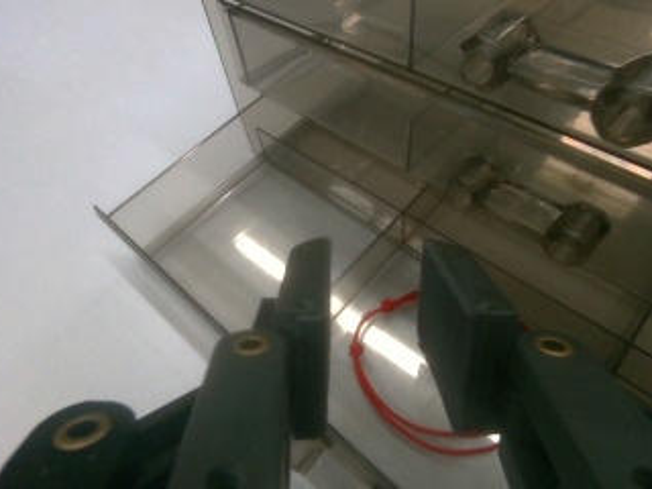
(1) How far apart are the pulled-out bottom drawer at (180, 204) and pixel (526, 70) in real space, point to point?
Solution: approximately 13.1 cm
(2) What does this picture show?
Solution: A dark two-fingered gripper is reaching over an open, see-through drawer with a thin cord loop in it.
(3) i need the depth for the pulled-out bottom drawer at (180, 204)
Solution: approximately 16.9 cm
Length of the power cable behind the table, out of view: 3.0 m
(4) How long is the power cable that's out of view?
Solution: The power cable is 3.0 m long.
(5) Quick sanity check: pixel (394, 231) more than 10 cm out from the camera? Write 1 for yes and 0 for no.
Solution: 1
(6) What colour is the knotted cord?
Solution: The cord is red.
(7) How much distance separates the camera from pixel (100, 109)?
Solution: approximately 23.8 cm
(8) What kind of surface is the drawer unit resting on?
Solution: A plain white surface
